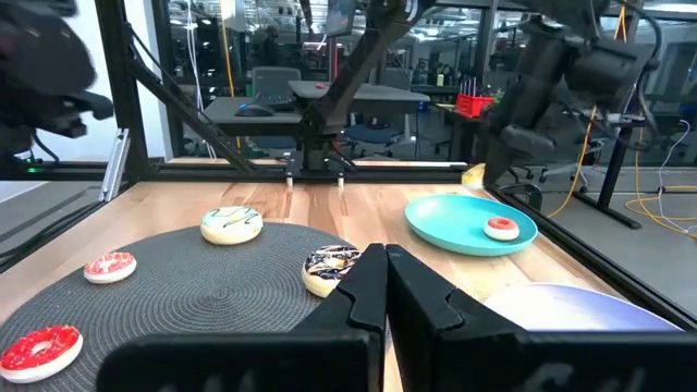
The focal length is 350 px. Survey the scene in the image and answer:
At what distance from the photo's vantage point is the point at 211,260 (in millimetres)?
457

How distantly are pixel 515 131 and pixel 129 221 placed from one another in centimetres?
58.9

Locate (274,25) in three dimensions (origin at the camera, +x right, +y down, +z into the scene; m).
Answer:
(-0.789, -1.706, 3.456)

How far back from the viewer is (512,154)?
440 millimetres

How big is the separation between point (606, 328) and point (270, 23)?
148.24 inches

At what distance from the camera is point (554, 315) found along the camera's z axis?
0.372m

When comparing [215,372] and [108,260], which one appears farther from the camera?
[108,260]

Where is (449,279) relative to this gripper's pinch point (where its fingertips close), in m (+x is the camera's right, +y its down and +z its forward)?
(0.106, 0.081, 0.325)

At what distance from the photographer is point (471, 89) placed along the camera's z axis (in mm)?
2737

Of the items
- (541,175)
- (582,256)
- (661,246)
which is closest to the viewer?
(582,256)

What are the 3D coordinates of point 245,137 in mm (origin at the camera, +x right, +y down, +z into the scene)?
(-388, -216, 1249)

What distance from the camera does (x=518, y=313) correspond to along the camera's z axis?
0.371 meters

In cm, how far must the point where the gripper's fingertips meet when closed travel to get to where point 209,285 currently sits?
35.6

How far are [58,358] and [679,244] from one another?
10.118 ft

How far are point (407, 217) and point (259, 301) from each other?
0.917 ft

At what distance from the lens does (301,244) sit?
50.8 cm

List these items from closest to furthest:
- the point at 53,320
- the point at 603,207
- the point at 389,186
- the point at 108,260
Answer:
the point at 53,320, the point at 108,260, the point at 389,186, the point at 603,207

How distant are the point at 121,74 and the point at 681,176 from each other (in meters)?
4.466

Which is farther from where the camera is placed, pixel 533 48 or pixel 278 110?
pixel 278 110

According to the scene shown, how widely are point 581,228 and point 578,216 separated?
0.784 feet

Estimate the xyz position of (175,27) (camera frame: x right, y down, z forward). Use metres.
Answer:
(-1.687, -1.609, 3.286)

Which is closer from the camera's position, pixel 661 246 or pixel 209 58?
pixel 661 246

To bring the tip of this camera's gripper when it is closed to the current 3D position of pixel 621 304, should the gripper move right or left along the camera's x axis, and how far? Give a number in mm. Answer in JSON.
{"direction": "right", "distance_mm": 264}

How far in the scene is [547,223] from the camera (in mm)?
577

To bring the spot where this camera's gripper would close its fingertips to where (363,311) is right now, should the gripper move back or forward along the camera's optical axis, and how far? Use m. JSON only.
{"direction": "back", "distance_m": 0.046}

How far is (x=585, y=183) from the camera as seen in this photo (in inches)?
127.76

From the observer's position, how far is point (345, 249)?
0.432 metres
